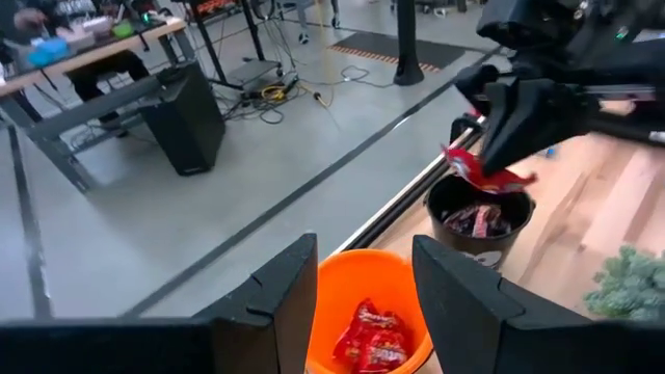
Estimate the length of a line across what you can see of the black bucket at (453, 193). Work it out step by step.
Actual size ~ 14.1 cm
Opposite edges: (430, 190), (517, 235)
Size in the image = sqrt((517 - 430)**2 + (235 - 190)**2) = 98 px
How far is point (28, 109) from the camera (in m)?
2.216
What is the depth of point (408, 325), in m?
0.441
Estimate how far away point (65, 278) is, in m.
1.875
